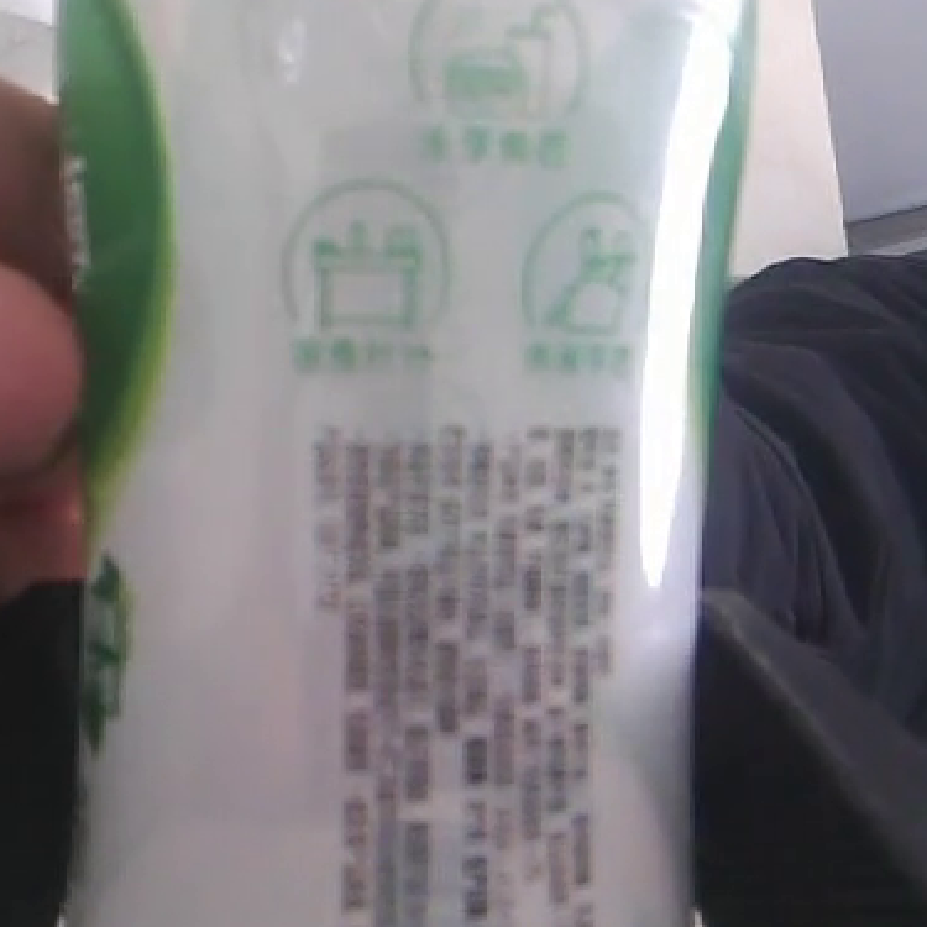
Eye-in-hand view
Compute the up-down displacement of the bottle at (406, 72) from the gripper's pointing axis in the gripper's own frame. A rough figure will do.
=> up by 6 cm
